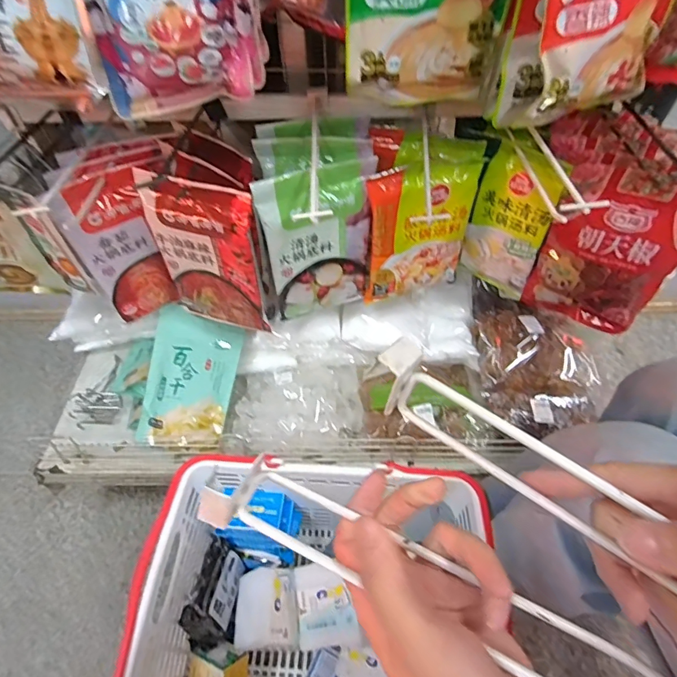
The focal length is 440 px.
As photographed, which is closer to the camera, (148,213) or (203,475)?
(148,213)

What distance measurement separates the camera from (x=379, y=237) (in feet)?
1.959

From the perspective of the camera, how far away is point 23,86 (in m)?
0.351

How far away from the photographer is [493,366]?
726 mm

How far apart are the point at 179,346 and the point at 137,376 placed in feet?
0.312

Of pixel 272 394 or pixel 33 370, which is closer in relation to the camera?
pixel 272 394

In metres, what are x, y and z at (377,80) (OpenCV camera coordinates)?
(0.041, -0.269, 0.463)

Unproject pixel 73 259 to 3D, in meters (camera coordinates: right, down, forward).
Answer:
(-0.350, -0.104, 0.585)

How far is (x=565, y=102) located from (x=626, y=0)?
8.2cm

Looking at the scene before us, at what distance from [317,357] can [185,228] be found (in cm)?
33.0

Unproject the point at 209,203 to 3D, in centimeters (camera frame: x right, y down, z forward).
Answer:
(-15.2, -15.8, 52.3)

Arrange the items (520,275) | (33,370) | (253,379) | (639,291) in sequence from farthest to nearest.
(33,370) > (253,379) > (520,275) > (639,291)

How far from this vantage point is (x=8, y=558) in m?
0.789

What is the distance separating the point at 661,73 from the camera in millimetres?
470

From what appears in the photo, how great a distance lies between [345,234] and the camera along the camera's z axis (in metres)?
0.596

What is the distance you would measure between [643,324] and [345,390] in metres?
0.797

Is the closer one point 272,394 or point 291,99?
point 291,99

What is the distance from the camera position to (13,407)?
95.7 centimetres

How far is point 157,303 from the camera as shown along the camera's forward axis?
691 millimetres

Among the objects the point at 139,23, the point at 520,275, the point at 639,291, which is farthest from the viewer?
the point at 520,275

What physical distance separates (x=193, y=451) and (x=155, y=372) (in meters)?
0.139

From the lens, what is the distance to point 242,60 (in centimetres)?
37.5

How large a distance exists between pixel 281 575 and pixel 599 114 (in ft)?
2.490
